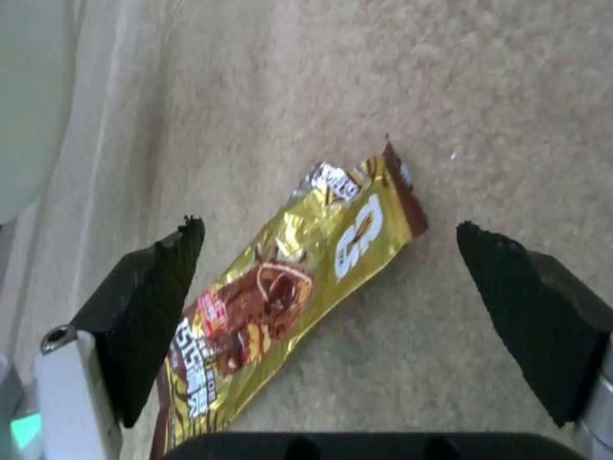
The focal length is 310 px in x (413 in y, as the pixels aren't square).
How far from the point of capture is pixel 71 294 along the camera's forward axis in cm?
39.3

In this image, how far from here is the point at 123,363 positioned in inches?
2.85

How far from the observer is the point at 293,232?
186 millimetres

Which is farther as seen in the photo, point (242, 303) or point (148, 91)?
point (148, 91)

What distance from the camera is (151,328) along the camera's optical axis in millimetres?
83

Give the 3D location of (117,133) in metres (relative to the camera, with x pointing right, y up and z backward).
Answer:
(-0.240, 0.093, -0.390)

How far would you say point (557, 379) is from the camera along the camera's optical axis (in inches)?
3.17

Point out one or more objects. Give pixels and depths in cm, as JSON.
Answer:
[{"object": "gold-brown wrapper", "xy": [280, 299], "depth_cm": 18.6}]

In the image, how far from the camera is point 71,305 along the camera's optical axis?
0.388 meters

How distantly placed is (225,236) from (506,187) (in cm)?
18.8

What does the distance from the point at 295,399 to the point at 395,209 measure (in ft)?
0.347

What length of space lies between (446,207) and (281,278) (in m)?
0.096

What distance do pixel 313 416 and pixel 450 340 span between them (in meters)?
0.083

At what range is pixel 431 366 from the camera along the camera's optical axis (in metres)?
0.148

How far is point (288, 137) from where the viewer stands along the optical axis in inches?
8.80

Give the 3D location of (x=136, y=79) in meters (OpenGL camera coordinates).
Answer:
(-0.212, 0.143, -0.384)

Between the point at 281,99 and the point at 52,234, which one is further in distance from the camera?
the point at 52,234

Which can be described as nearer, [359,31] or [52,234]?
[359,31]
